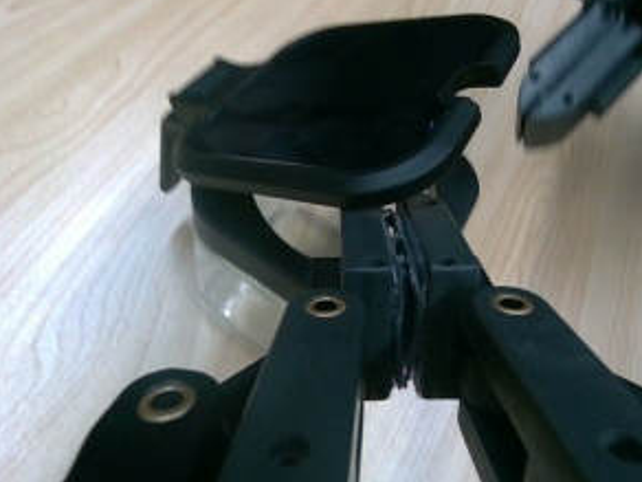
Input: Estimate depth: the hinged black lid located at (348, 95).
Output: 12.9 cm.
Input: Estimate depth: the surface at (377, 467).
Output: 18.2 cm.
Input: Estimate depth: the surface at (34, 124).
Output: 22.7 cm.
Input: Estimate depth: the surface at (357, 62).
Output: 13.6 cm.
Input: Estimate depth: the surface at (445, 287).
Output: 8.1 cm.
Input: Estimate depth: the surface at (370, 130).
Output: 12.0 cm.
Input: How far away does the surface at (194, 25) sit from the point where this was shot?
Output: Its depth is about 27.9 cm.
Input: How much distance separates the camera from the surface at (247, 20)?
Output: Around 29.0 cm.
